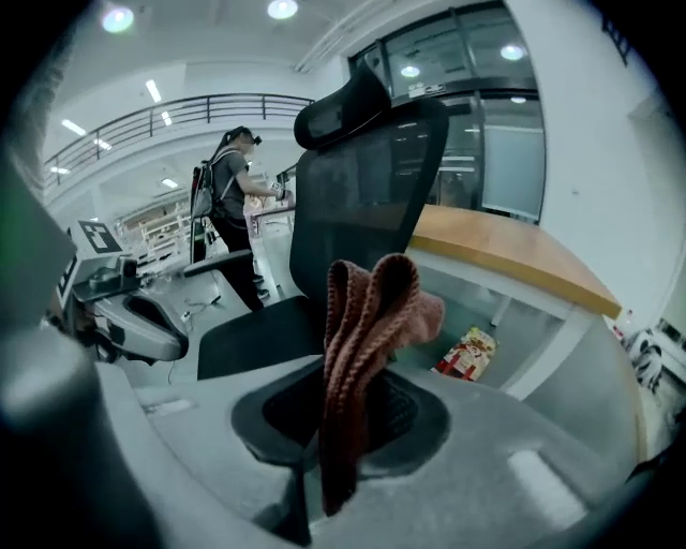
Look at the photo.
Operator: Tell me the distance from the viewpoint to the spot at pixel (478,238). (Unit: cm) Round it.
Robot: 29cm.
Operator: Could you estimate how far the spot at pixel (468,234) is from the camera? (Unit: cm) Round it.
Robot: 32cm.
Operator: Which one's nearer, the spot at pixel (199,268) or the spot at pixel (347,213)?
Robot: The spot at pixel (347,213).
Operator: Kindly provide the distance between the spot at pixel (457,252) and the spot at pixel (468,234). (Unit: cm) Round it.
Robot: 14cm.
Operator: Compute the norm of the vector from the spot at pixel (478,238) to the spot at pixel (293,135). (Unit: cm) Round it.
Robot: 456cm.
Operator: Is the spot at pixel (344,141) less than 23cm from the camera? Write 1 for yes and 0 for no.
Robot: 0
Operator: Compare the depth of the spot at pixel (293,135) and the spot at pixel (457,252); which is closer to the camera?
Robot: The spot at pixel (457,252).
